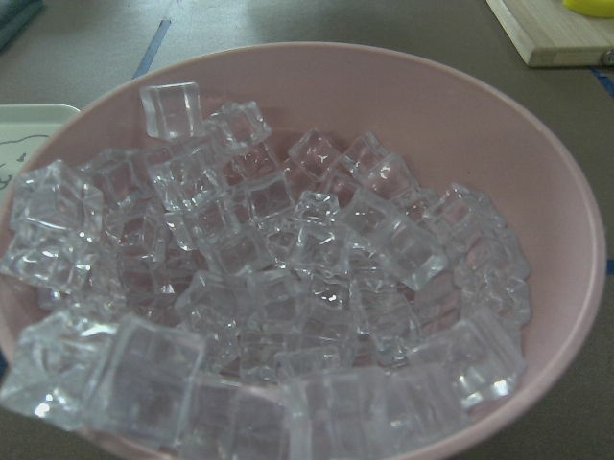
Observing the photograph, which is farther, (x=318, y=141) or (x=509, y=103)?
(x=318, y=141)

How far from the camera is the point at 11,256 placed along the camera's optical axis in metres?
0.14

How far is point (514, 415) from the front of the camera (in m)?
0.10

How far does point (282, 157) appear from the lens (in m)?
0.24

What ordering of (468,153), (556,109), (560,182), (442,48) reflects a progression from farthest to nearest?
(442,48) > (556,109) > (468,153) > (560,182)

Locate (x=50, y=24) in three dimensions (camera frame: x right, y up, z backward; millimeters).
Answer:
(-278, 226, -480)

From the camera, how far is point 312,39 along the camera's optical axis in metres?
0.43

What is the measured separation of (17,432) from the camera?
0.20 meters

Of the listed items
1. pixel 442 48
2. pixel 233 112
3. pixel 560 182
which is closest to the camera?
pixel 560 182

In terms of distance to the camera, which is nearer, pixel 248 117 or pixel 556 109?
pixel 248 117

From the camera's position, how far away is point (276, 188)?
0.727 ft

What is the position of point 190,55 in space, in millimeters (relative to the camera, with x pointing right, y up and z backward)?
(-111, 169, -423)

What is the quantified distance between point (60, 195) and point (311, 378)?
12.0 centimetres

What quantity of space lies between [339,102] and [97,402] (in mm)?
190

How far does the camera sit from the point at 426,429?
110mm

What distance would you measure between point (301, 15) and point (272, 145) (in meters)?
0.29

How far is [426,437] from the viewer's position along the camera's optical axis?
0.11 metres

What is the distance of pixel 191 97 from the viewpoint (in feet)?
0.71

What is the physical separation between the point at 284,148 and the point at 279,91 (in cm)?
3.0

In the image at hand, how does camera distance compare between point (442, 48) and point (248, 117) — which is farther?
point (442, 48)

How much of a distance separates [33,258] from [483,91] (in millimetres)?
185

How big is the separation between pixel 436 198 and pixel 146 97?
14.4 cm

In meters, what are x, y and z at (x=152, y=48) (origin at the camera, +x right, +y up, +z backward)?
(-0.151, 0.180, -0.435)
